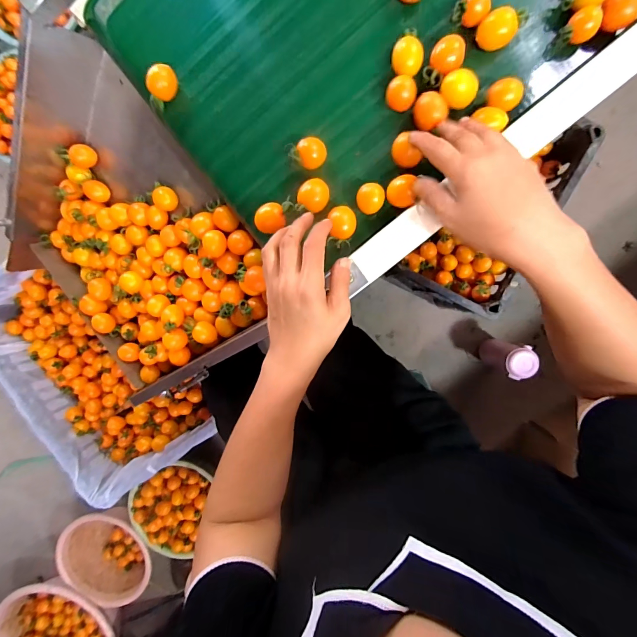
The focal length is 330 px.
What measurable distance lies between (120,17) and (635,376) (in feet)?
2.096

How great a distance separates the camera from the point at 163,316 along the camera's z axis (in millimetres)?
447

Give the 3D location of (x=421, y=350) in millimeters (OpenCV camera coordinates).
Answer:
(269, 83, 861)

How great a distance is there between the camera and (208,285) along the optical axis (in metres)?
0.439

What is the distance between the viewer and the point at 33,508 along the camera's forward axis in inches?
42.14

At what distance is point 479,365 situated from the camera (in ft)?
2.783

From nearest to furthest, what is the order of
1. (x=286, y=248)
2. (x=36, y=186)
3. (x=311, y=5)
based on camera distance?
(x=286, y=248)
(x=311, y=5)
(x=36, y=186)

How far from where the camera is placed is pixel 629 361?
0.274m

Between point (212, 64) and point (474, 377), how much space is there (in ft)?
2.756

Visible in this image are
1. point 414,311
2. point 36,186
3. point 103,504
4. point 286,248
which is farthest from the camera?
point 414,311

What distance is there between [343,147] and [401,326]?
22.64 inches

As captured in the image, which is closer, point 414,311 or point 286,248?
point 286,248

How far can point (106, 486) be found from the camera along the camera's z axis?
0.662 m

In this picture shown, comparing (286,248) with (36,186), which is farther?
(36,186)

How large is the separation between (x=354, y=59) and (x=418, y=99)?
84 mm

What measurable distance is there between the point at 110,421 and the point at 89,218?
0.443m

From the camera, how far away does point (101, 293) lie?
0.506m

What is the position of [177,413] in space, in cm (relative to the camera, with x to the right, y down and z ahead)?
(-29.6, 19.9, 69.1)

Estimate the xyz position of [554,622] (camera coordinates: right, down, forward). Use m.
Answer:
(0.125, 0.161, 0.173)

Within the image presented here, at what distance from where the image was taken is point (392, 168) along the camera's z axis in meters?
0.349

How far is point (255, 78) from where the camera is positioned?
35.5cm

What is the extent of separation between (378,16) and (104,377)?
761 mm

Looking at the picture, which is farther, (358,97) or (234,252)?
(234,252)
